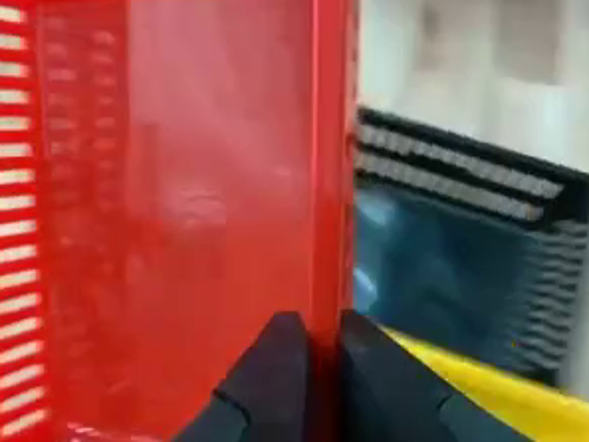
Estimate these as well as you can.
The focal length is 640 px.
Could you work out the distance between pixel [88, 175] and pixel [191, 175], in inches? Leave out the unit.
1.2
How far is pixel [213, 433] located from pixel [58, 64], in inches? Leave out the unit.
5.3
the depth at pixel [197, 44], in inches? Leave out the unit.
6.3
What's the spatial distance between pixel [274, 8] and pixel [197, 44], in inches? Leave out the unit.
0.8
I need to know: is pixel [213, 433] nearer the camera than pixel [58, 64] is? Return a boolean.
True
